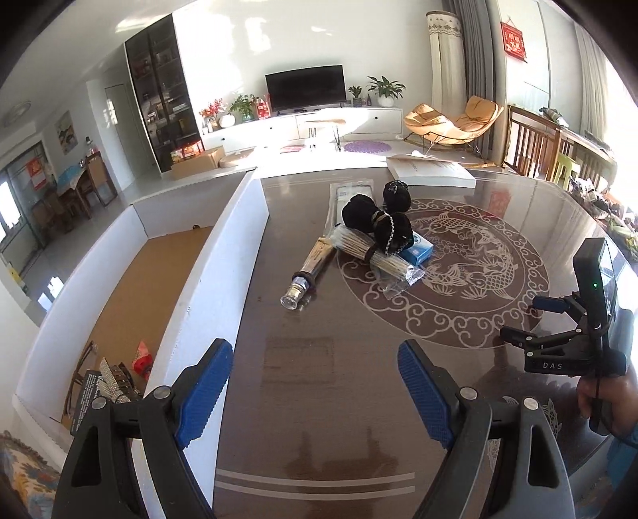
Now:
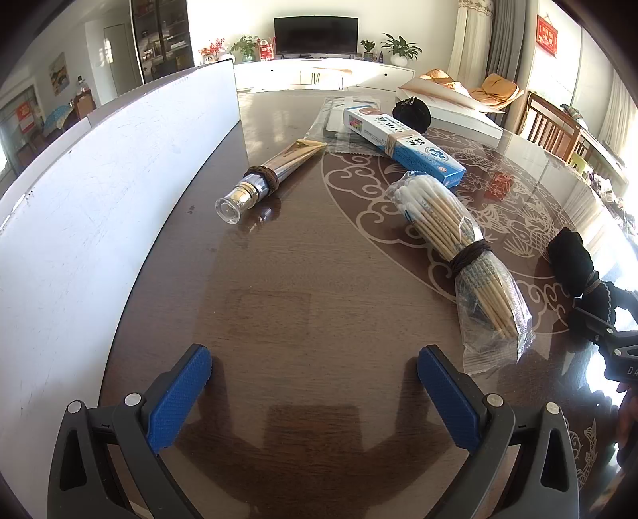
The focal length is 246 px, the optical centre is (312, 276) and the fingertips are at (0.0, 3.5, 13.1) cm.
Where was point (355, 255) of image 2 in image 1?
[363, 320]
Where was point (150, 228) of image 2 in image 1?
[237, 313]
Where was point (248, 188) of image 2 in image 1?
[298, 287]
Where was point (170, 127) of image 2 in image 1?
[236, 244]
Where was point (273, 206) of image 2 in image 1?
[312, 293]
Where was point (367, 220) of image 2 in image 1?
[369, 298]
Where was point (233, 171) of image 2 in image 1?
[279, 266]
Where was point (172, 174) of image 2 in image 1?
[242, 275]
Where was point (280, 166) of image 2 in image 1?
[313, 267]
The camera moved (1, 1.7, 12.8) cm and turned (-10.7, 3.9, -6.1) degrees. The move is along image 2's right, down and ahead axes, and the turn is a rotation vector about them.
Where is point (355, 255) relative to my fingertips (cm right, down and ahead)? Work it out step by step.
In image 1: (363, 320)
Lens distortion: too large to triangulate
Depth by eye ≈ 15.1 cm
Right of the camera = (x - centre x) · depth / focal length = (355 - 312) · 15.1 / 246 = 2.6 cm
Down from the camera = (y - centre y) · depth / focal length = (255 - 276) · 15.1 / 246 = -1.3 cm
From the fingertips = (right, down, depth) - fingertips = (2.6, -1.3, 15.1) - (0.0, 3.5, 13.1) = (2.6, -4.8, 2.0) cm
Between the fingers? no
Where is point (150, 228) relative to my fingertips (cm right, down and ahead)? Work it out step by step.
In image 1: (237, 313)
Lens distortion: too large to triangulate
Depth by eye ≈ 15.2 cm
Right of the camera ≈ -12.1 cm
Down from the camera ≈ -3.5 cm
From the fingertips = (right, down, depth) - fingertips = (-12.1, -3.5, 15.2) - (0.0, 3.5, 13.1) = (-12.1, -7.0, 2.1) cm
Between the fingers? no
